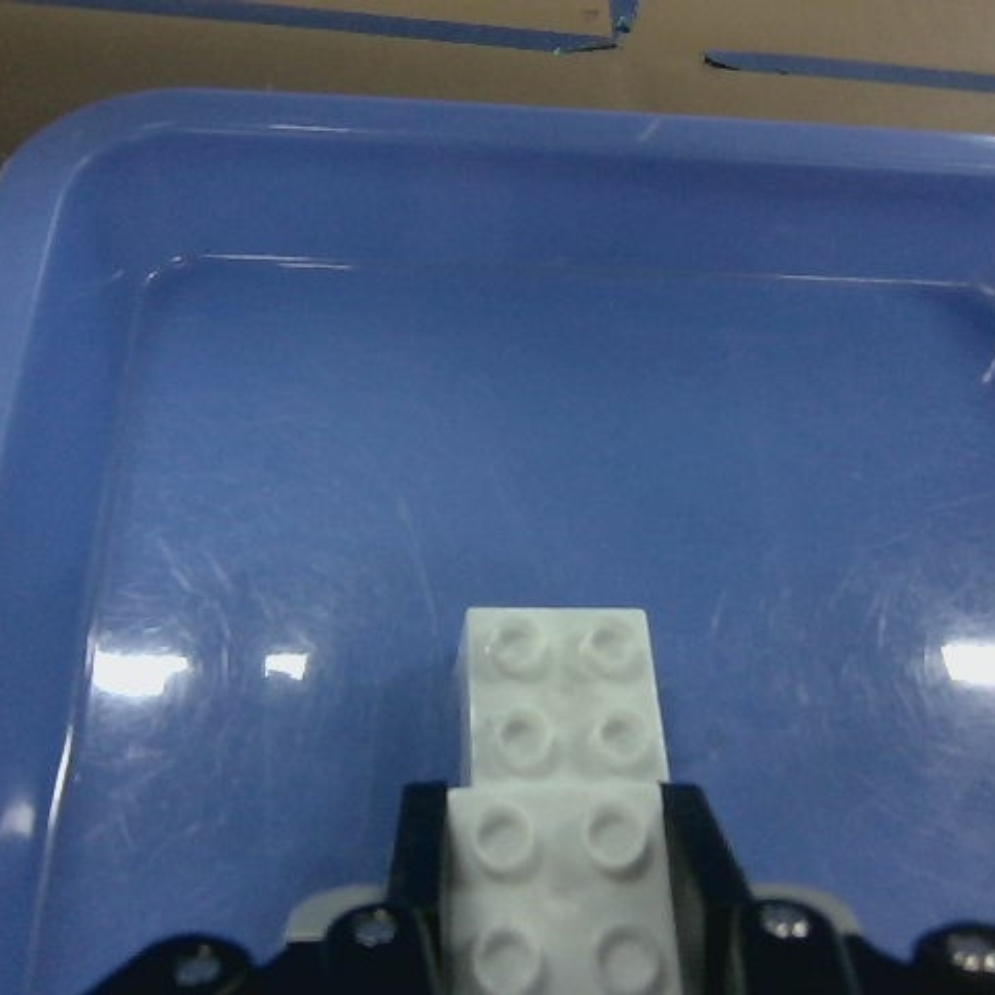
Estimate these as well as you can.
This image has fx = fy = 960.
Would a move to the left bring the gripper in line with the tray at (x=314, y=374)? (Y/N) Y
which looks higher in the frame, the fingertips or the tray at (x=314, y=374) the tray at (x=314, y=374)
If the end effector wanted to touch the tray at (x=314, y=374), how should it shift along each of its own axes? 4.9 centimetres left; 7.9 centimetres up; 6.5 centimetres forward
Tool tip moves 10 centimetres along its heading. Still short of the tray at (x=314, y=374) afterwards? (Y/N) N
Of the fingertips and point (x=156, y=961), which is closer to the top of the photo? the fingertips
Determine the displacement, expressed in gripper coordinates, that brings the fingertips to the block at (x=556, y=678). 0.1 centimetres right; 2.6 centimetres up; 0.7 centimetres forward
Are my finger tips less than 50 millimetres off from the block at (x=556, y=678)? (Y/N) Y
